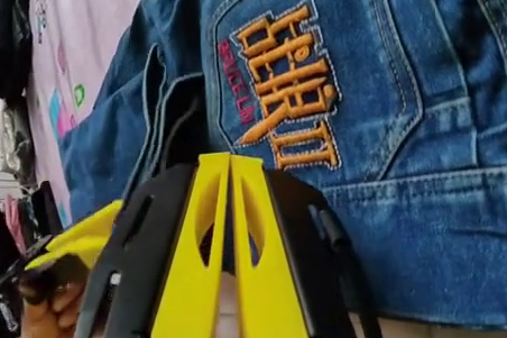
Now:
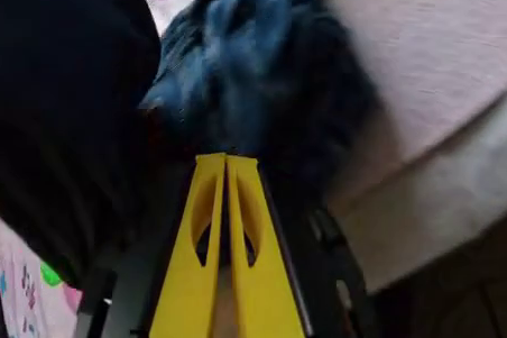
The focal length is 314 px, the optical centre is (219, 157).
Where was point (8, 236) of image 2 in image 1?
[58, 164]
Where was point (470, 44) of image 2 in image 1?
out of view
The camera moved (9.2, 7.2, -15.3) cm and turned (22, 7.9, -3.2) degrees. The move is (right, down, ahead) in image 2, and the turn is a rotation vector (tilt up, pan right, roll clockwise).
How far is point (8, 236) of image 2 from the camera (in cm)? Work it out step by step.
Match in image 1: (58, 164)
Lens distortion: too large to triangulate
Depth by eye ~ 98.9 cm
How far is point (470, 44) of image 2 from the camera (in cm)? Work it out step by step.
Match in image 1: out of view, so can't triangulate
Depth by eye ~ 19.9 cm
